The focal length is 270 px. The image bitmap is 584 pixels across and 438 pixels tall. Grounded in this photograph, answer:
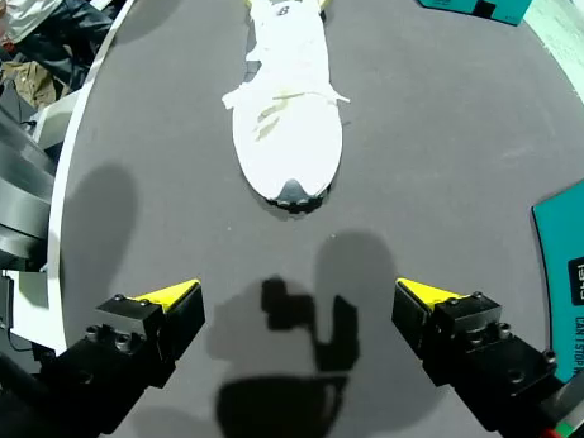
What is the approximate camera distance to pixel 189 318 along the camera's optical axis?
0.326 feet

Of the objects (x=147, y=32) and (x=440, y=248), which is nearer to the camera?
(x=440, y=248)

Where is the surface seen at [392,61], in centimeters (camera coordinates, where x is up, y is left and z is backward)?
(21.1, -13.6, -30.0)

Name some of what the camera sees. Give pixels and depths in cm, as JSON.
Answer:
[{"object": "shoe", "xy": [286, 87], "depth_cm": 20.9}]

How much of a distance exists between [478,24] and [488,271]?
47.4cm

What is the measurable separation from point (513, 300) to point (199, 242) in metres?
0.348

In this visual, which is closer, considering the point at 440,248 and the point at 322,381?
the point at 322,381

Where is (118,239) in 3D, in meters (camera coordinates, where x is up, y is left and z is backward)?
(-0.029, 0.197, -0.260)

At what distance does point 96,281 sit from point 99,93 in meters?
0.305

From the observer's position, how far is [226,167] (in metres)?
0.273

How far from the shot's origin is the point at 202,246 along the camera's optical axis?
0.253 m

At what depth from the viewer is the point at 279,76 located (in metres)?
0.209

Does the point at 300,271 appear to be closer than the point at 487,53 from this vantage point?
Yes

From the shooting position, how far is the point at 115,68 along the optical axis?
13.26 inches

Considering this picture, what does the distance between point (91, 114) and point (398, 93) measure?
0.453 meters

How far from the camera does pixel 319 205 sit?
0.257 metres

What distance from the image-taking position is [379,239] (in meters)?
0.245

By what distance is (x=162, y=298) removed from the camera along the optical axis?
0.302 ft
